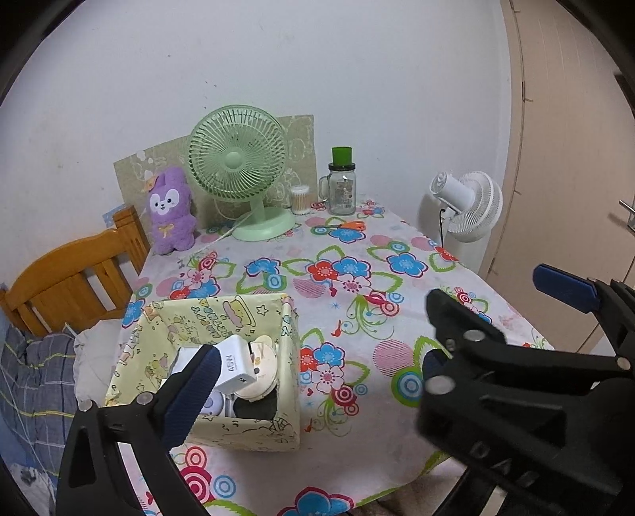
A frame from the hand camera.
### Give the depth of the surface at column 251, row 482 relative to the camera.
Along the camera's viewing axis, the surface at column 251, row 482 is 18.1 centimeters out.

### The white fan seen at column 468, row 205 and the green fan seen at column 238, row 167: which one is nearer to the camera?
Between the green fan seen at column 238, row 167 and the white fan seen at column 468, row 205, the nearer to the camera turns out to be the green fan.

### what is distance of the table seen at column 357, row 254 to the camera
The z-distance from the camera to the table seen at column 357, row 254 is 49.8 centimeters.

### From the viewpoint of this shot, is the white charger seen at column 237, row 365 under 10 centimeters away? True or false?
False

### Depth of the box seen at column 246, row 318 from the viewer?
The estimated depth of the box seen at column 246, row 318 from the camera is 28.0 centimeters.

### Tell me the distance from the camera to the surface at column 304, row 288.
The surface at column 304, row 288 sits 41.7 centimeters from the camera.

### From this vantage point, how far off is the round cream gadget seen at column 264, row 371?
The round cream gadget seen at column 264, row 371 lies at roughly 25.1 centimeters from the camera.

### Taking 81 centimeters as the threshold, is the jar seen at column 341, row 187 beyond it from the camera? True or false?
False

